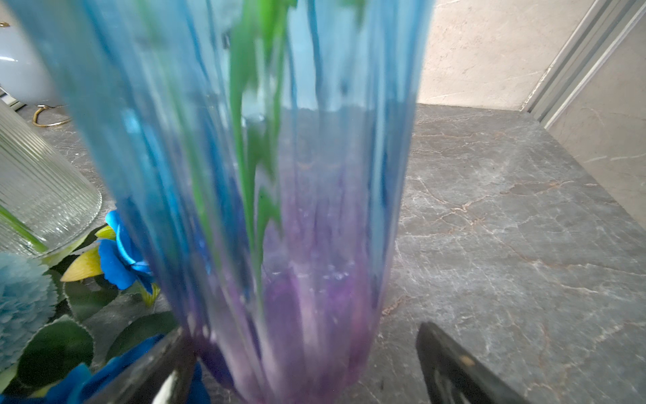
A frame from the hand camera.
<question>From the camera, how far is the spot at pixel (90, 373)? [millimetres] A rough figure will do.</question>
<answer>Approximately 103 millimetres.</answer>
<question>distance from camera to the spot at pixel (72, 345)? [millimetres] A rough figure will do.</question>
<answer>Approximately 123 millimetres.</answer>
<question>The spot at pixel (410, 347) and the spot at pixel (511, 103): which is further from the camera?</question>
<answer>The spot at pixel (511, 103).</answer>
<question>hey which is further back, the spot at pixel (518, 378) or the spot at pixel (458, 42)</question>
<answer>The spot at pixel (458, 42).</answer>
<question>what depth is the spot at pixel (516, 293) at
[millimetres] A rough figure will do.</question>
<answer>Approximately 176 millimetres.</answer>
